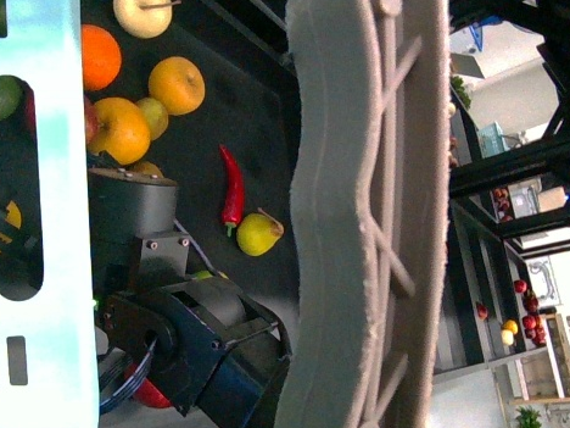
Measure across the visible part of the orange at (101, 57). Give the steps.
Physical span ≈ 6.9 cm
Endpoints: (101, 28), (101, 88)
Apparent span = 88 − 28 = 60 px
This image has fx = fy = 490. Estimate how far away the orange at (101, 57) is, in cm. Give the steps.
Depth = focal length × physical span / apparent span = 490 × 6.9 / 60 = 56.4 cm
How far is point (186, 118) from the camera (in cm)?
77.0
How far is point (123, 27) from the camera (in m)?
0.693
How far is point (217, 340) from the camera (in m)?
0.269
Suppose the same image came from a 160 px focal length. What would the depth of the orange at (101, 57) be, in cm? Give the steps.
Depth = focal length × physical span / apparent span = 160 × 6.9 / 60 = 18.4 cm
